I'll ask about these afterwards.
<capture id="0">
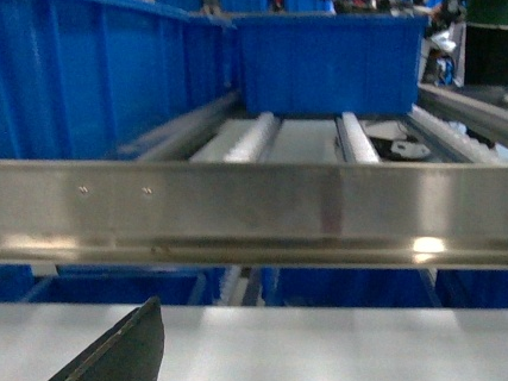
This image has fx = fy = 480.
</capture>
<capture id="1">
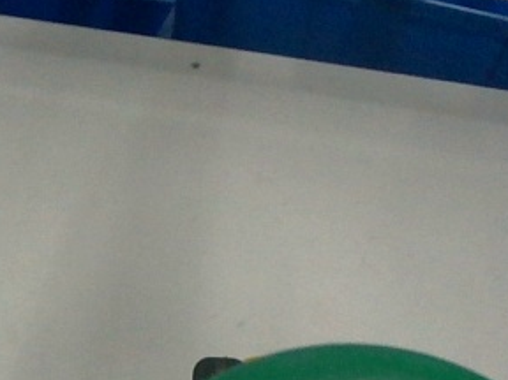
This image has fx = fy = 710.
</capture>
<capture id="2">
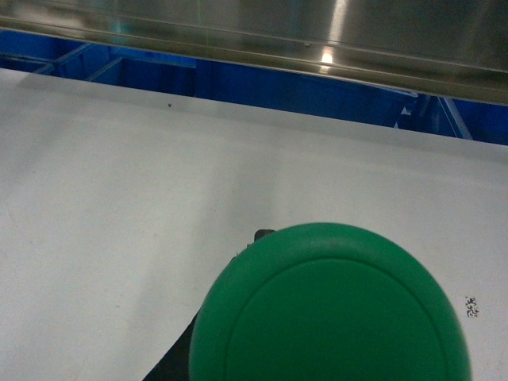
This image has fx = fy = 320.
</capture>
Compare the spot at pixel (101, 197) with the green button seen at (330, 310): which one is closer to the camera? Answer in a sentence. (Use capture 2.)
That's the green button seen at (330, 310).
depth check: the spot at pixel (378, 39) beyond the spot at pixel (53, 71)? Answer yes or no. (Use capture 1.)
Yes.
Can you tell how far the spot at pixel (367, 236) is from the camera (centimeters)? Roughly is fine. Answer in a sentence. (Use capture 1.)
I'd say 38 centimetres.
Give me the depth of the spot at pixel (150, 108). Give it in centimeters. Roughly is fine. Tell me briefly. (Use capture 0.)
69 centimetres, roughly.
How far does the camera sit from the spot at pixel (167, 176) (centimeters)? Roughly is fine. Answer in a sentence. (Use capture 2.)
It's 35 centimetres away.
